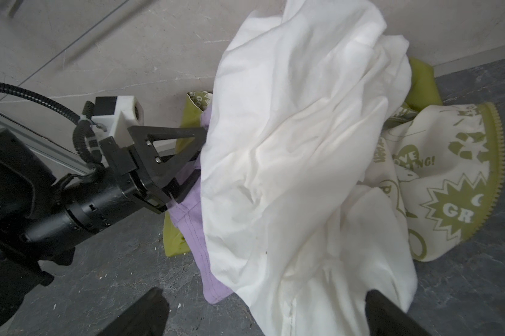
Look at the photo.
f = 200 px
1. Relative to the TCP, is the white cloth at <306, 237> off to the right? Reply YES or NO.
YES.
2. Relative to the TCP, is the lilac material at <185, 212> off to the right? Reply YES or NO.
NO.
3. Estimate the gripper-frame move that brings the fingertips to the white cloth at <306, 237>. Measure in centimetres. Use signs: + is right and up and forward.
[3.4, -2.2, 6.4]
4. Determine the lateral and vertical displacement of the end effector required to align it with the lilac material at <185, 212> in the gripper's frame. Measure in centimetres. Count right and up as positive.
[-10.5, -7.1]
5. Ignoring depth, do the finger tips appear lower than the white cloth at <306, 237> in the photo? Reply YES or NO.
YES.
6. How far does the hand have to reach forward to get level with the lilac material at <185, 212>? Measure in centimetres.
16.8
